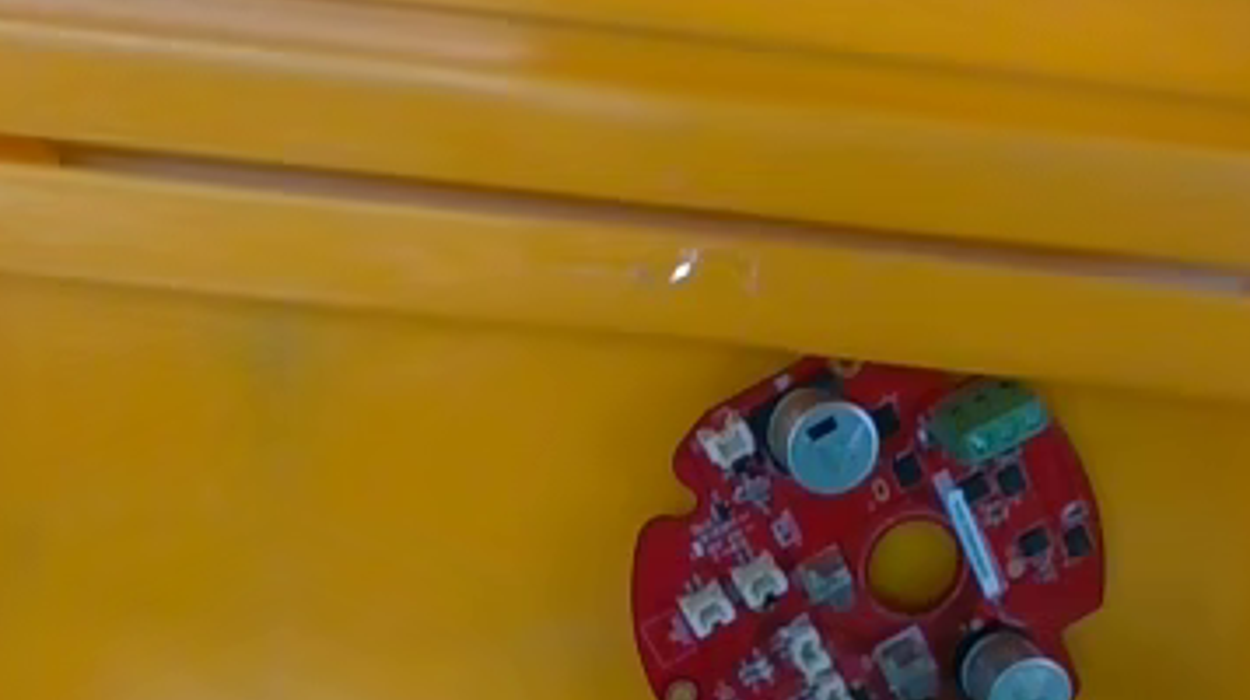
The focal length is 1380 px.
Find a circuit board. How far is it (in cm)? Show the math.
Location: (772, 628)
Edges: (634, 560), (1082, 616)
Size in the image = sqrt((1082 - 634)^2 + (616 - 560)^2) = 451 px
Physical size: about 8.9 cm
Distance from the camera = focal length * physical size / size in the image = 1380 * 8.9 / 451 = 27.2 cm
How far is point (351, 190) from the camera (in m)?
0.18
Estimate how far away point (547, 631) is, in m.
0.27
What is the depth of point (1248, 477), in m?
0.26
